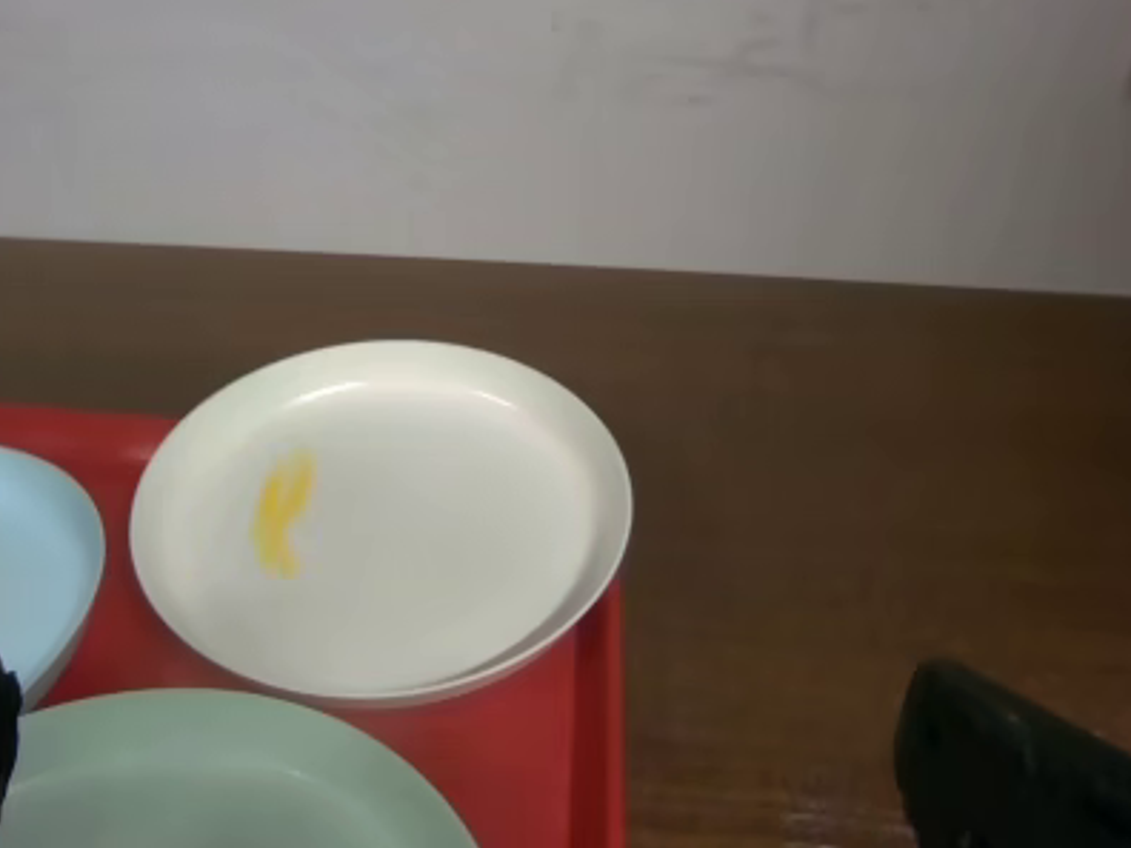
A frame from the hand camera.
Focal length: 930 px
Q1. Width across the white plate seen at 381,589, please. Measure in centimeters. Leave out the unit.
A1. 18.2

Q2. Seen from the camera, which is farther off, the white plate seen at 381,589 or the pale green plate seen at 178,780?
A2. white plate

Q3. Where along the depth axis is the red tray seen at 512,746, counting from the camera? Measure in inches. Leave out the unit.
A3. 11.2

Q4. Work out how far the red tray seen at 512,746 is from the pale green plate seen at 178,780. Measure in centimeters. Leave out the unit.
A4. 9.9

